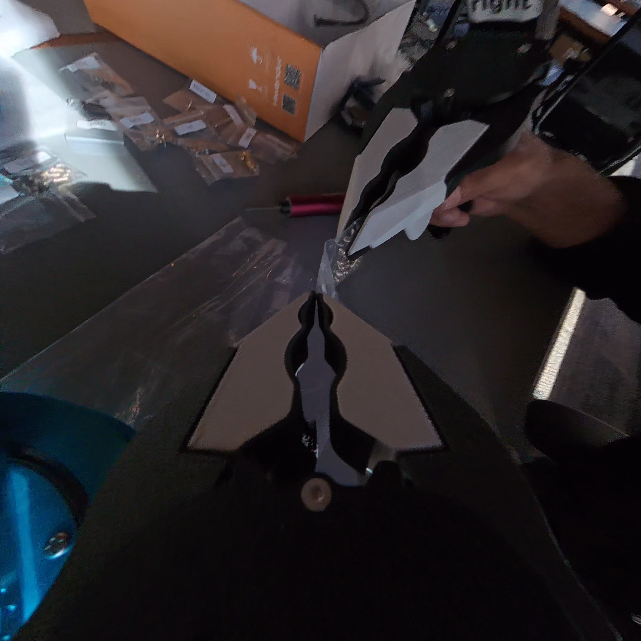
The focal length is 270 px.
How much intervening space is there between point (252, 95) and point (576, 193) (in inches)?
13.01

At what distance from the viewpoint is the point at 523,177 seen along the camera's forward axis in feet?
0.69

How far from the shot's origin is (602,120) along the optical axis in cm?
142.9

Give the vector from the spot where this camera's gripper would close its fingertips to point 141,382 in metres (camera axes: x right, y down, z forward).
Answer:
(-0.113, 0.054, 0.017)

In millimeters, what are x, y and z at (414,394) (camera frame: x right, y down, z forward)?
(27, 21, 77)

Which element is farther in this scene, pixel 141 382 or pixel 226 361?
pixel 141 382

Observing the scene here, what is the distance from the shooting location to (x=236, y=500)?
0.166ft

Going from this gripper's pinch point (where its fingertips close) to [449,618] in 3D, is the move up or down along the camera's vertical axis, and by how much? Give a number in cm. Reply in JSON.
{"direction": "down", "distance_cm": 5.7}

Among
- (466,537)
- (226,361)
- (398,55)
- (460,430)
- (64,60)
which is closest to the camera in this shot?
(466,537)

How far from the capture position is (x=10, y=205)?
0.625 ft

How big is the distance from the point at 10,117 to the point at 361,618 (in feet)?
1.28

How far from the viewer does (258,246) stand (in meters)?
0.24

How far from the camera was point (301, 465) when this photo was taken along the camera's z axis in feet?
0.56

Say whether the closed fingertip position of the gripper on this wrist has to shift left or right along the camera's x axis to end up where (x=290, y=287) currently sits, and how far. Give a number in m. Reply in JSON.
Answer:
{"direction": "left", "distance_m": 0.025}

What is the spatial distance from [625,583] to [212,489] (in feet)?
1.10

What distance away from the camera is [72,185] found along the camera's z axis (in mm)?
216

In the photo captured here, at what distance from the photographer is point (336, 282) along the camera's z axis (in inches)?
6.41

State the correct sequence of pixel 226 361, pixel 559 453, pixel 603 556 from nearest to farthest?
pixel 226 361 < pixel 603 556 < pixel 559 453

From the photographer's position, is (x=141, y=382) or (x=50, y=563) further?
(x=141, y=382)

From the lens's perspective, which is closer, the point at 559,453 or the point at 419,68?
the point at 419,68

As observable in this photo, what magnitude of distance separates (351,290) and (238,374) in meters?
0.17

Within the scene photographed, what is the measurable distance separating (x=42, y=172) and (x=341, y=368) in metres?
0.29

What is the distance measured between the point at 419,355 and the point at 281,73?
0.995ft

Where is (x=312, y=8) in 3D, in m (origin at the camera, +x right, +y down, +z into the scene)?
(-0.009, -0.387, 0.334)

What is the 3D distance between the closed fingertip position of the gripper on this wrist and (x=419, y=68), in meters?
0.16

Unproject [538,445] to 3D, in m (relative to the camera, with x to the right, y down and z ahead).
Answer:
(0.275, 0.158, 0.340)

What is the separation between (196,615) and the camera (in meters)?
0.04
